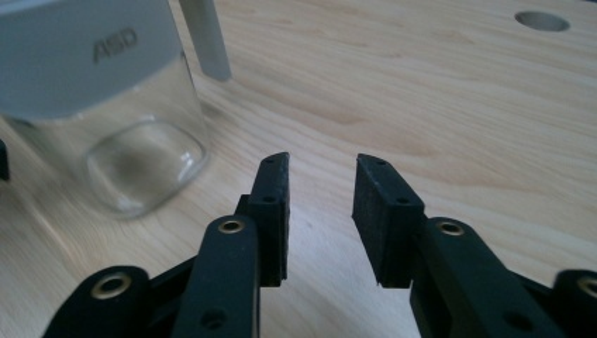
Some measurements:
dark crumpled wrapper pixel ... no dark crumpled wrapper visible
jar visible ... yes
